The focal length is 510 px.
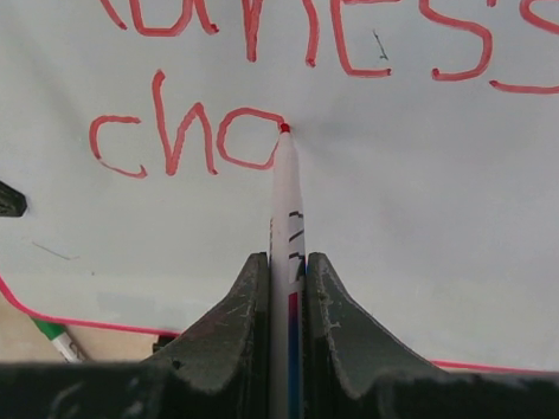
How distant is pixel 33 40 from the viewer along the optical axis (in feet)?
0.54

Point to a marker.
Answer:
(286,212)

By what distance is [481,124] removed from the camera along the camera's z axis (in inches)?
6.71

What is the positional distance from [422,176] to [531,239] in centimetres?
6.4

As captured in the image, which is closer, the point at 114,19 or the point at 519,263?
the point at 114,19

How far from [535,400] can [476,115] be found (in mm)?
150

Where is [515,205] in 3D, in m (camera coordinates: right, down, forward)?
(0.095, -0.002, 0.200)

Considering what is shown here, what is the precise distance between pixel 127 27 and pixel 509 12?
0.11 metres

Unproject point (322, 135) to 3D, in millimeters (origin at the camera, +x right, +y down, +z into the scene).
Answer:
(16, -27, 183)

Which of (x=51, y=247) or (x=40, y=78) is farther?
(x=51, y=247)

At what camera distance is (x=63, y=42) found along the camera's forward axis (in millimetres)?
163

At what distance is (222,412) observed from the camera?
47 mm

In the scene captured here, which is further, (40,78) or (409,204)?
(409,204)

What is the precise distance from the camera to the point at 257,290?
108 millimetres

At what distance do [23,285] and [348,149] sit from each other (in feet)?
0.71

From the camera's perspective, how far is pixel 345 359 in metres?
0.07

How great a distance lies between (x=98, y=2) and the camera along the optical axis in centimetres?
15.1

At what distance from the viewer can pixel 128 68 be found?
0.553 feet
